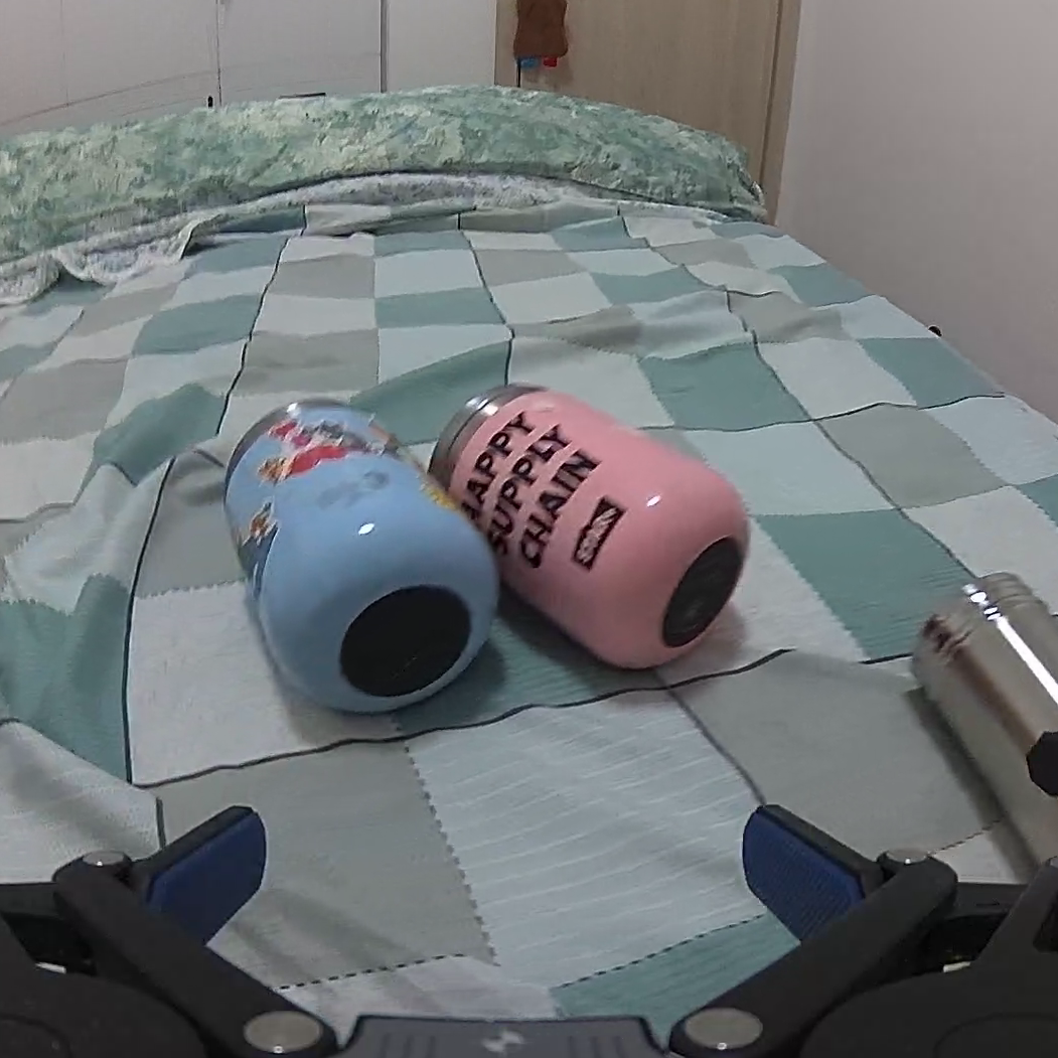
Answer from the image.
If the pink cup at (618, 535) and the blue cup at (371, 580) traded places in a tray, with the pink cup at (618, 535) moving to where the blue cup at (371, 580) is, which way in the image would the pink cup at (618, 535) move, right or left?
Left.
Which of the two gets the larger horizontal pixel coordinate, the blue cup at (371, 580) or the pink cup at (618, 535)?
The pink cup.
